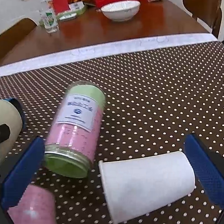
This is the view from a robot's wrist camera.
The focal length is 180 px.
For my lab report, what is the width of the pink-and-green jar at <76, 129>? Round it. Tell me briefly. The pink-and-green jar at <76, 129> has a width of 0.06 metres.
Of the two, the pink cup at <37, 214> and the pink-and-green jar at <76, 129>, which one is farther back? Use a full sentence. Of the pink cup at <37, 214> and the pink-and-green jar at <76, 129>, the one with the larger depth is the pink-and-green jar.
